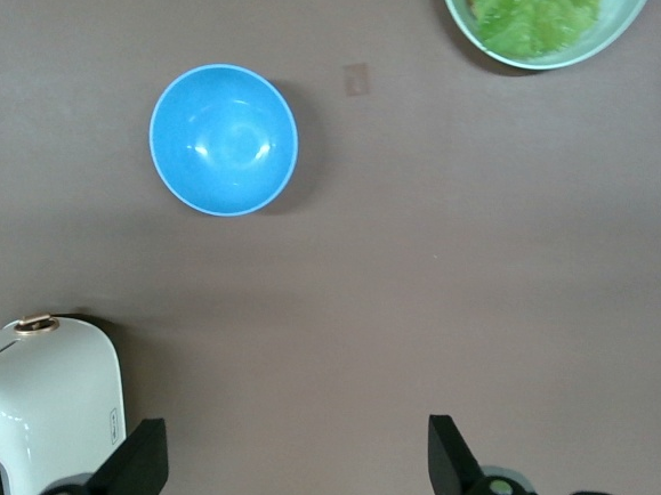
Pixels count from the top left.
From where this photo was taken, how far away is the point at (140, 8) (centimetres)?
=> The point at (140, 8) sits about 43.3 cm away.
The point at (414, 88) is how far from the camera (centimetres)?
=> Its depth is about 44.8 cm.
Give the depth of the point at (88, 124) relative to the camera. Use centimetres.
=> Maybe 45.6 cm.
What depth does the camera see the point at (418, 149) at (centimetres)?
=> Somewhere near 46.1 cm.
